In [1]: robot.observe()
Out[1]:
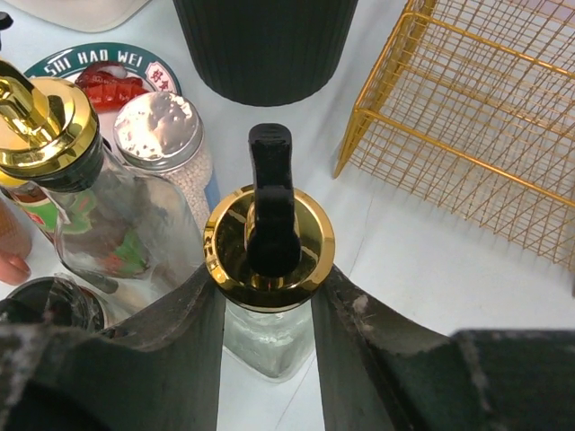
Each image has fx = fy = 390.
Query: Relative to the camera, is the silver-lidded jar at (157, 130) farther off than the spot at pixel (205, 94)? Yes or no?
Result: no
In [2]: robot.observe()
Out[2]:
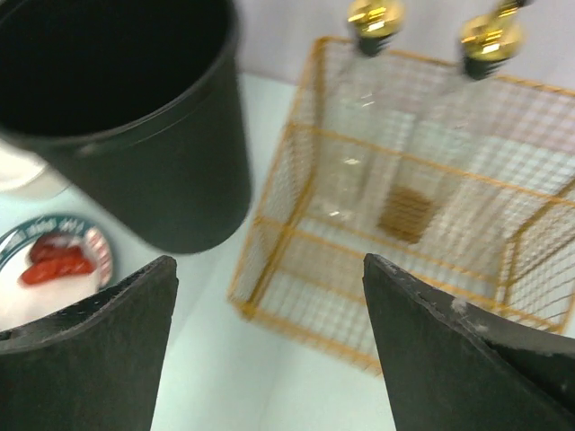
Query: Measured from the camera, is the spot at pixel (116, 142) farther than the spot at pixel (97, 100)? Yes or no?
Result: no
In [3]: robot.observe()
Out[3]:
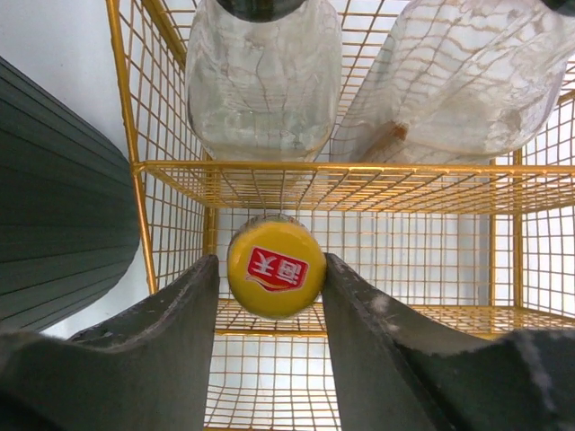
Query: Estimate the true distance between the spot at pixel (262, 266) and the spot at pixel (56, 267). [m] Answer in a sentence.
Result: The real-world distance between the spot at pixel (262, 266) and the spot at pixel (56, 267) is approximately 0.137 meters.
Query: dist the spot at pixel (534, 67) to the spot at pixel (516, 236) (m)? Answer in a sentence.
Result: The Euclidean distance from the spot at pixel (534, 67) to the spot at pixel (516, 236) measures 0.269 meters.
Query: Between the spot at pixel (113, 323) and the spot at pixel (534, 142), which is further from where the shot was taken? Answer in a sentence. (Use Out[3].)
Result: Checking the spot at pixel (534, 142) against the spot at pixel (113, 323), the farther from the camera turns out to be the spot at pixel (534, 142).
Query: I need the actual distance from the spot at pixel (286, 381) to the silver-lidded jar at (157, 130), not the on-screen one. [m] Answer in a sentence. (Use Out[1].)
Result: The actual distance between the spot at pixel (286, 381) and the silver-lidded jar at (157, 130) is close to 0.226 meters.
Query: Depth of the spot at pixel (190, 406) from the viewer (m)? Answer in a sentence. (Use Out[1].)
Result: The distance between the lens and the spot at pixel (190, 406) is 0.075 meters.
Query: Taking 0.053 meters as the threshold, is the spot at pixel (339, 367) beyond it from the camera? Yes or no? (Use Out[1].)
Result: yes
